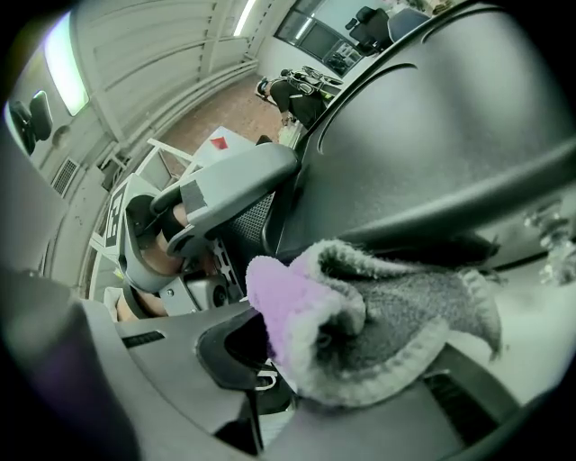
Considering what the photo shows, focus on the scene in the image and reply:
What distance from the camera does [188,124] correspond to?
5.192 feet

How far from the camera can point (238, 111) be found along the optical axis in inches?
79.60

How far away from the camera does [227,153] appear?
119.7cm

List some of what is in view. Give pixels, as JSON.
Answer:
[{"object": "purple cloth", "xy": [297, 316]}]

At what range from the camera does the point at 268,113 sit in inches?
92.08

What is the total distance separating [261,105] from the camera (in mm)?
2291

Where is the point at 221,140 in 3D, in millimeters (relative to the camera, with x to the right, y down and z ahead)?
(-715, -940, 1183)

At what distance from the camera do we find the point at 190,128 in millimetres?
1595

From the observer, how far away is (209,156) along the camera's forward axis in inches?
43.50

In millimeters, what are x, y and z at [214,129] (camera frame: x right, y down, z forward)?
(-1257, -1673, 1782)

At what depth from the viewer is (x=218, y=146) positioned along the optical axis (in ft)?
3.800
